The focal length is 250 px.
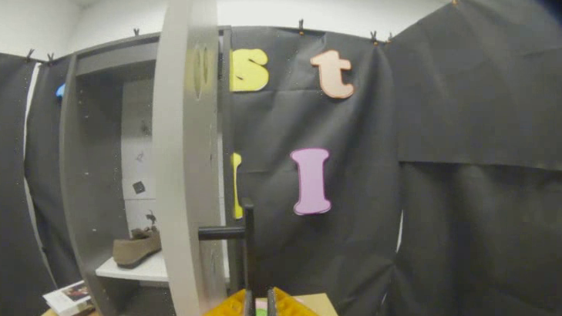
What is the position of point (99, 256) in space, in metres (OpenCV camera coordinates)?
(-0.461, 0.271, 0.458)

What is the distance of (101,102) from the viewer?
539 millimetres

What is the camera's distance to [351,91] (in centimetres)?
102.8

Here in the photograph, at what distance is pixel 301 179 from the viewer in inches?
39.77

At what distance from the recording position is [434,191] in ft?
2.646

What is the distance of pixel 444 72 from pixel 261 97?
75.5 centimetres

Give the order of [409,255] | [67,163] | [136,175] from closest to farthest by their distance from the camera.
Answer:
[67,163] → [136,175] → [409,255]

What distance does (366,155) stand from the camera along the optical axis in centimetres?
103.0

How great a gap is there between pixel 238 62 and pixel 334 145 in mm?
594

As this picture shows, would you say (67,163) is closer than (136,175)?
Yes

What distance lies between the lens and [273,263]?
99.8cm

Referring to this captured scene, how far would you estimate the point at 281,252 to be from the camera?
3.281ft

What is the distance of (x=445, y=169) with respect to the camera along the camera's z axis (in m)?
0.753

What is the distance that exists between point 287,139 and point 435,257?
81.2cm

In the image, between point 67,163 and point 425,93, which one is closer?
point 67,163

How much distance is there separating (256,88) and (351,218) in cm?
75.2

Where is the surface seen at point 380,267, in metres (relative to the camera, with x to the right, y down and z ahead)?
(0.477, 0.555, 0.974)

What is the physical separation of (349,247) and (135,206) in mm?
878

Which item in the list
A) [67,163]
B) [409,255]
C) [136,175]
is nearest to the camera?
[67,163]

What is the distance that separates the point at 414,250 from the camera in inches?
34.25

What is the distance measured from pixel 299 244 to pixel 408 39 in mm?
1137

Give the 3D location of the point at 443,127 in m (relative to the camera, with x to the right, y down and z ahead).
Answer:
(0.582, -0.150, 0.742)

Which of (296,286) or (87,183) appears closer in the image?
(87,183)
